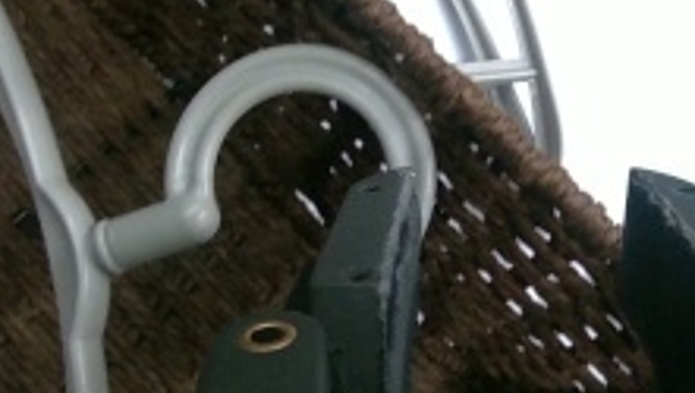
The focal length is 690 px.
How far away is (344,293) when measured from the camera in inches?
3.01

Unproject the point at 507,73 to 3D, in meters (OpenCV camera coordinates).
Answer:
(0.072, -0.055, 0.297)

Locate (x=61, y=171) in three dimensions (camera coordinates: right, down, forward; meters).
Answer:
(-0.070, -0.006, 0.183)

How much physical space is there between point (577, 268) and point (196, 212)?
9.4 cm

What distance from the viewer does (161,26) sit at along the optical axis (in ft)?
0.773

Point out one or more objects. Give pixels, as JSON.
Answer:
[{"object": "hanger", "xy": [256, 77]}]

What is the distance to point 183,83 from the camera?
253mm

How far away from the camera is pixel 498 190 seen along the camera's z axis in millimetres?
165

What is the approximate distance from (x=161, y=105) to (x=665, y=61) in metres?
0.257

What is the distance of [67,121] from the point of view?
0.247 metres

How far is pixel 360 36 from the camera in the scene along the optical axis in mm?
160

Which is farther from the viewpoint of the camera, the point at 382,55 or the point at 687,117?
the point at 687,117

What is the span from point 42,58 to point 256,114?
0.079 meters

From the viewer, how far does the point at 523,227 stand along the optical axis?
0.168 m

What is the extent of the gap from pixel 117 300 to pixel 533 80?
18.7 cm

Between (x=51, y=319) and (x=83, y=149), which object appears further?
(x=83, y=149)

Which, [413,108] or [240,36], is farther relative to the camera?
[240,36]

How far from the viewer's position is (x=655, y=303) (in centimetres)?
8.7
